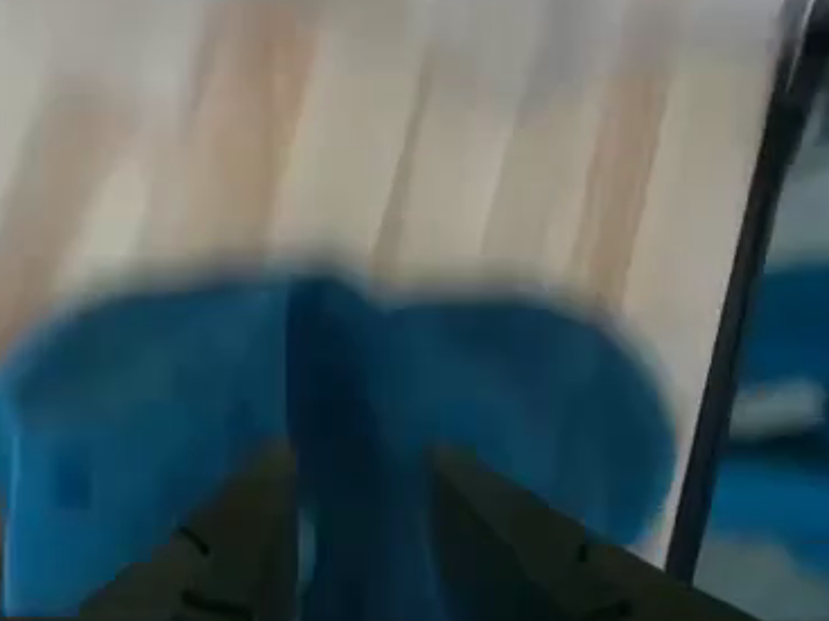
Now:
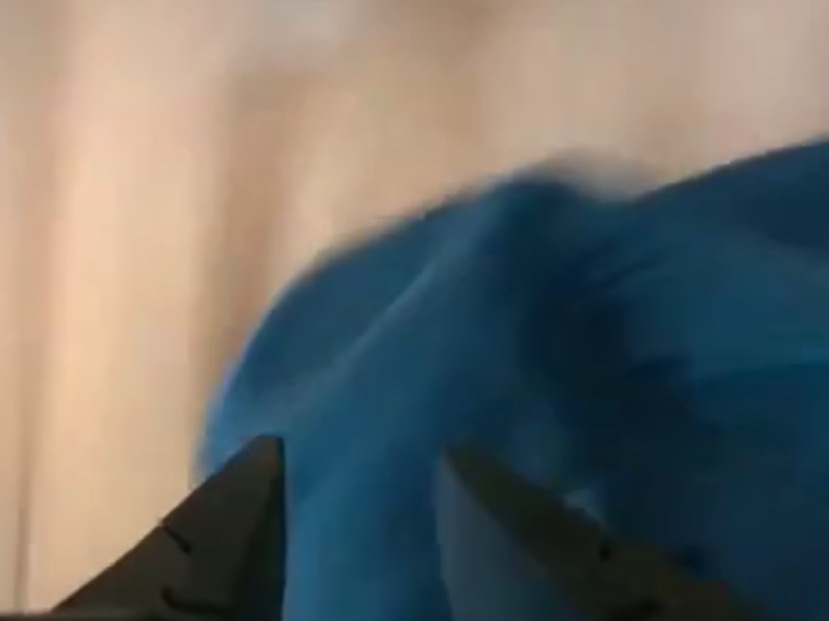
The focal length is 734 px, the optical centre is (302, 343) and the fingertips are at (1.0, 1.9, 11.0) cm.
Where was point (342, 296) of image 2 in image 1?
[133, 326]
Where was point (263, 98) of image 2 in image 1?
[72, 134]
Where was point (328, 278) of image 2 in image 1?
[122, 310]
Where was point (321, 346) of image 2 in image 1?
[103, 362]
